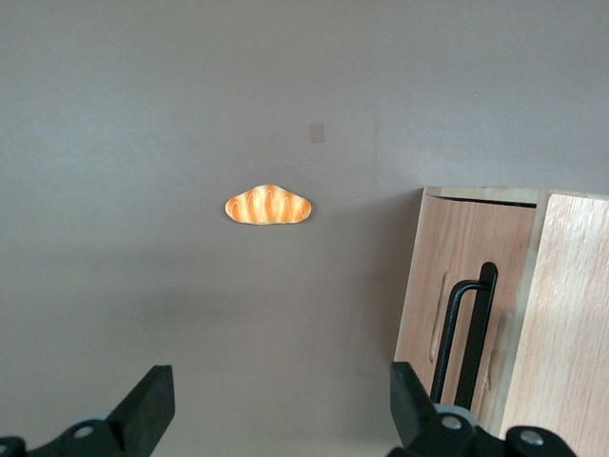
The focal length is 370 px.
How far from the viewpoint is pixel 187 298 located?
631mm

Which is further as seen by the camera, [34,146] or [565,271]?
[34,146]

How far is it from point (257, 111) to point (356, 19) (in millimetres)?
211

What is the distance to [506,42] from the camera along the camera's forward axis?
1.897 ft

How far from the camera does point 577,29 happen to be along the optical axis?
1.889ft

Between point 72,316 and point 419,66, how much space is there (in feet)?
2.35

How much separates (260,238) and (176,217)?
14.4 cm

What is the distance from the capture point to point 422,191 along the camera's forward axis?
1.995ft

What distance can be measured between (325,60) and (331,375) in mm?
527

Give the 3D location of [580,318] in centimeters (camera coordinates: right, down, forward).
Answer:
(21.8, 6.7, 29.3)

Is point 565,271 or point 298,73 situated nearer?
point 565,271

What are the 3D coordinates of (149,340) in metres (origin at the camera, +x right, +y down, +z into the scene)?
(-0.274, 0.185, 0.640)

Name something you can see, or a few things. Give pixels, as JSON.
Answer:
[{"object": "top drawer", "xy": [455, 286]}]

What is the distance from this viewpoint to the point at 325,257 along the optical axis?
62.1 centimetres

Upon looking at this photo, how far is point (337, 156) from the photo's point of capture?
60.1 cm

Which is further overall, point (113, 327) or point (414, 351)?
point (113, 327)

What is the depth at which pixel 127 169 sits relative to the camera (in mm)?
604

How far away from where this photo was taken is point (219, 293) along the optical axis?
24.78 inches
